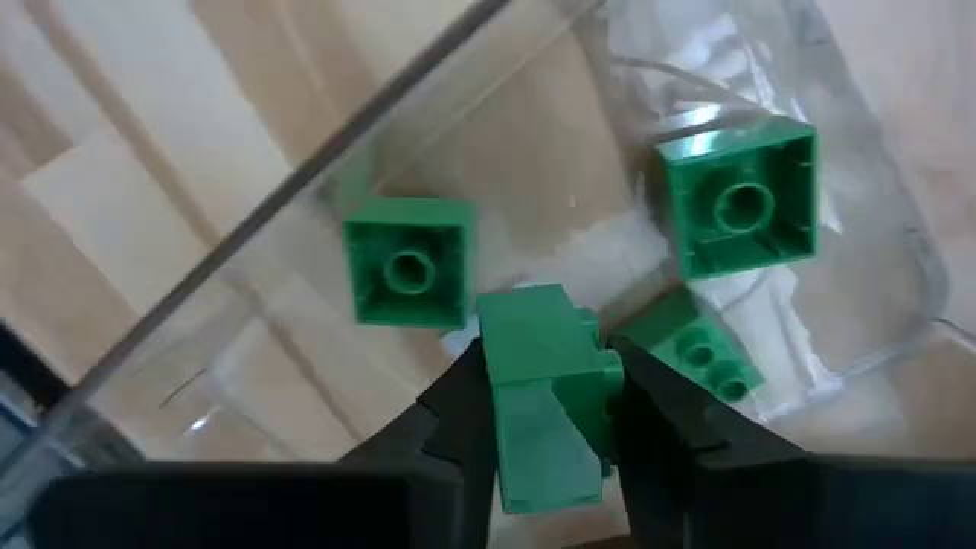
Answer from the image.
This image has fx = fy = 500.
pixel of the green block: <537, 401>
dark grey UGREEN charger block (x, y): not in frame
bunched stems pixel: no bunched stems in view
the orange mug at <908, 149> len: not found
